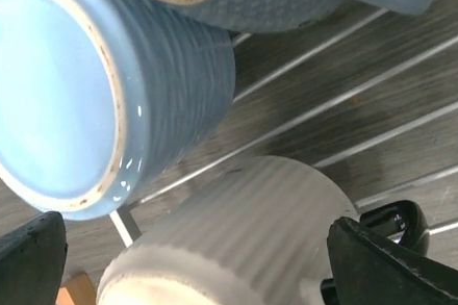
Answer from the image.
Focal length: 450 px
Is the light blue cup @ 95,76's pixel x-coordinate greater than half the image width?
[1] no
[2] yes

1

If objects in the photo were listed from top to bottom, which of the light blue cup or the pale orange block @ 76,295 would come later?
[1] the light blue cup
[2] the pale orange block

2

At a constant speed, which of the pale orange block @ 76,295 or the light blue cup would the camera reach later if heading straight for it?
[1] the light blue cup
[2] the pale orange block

2

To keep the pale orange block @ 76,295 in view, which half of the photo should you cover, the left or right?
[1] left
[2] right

2

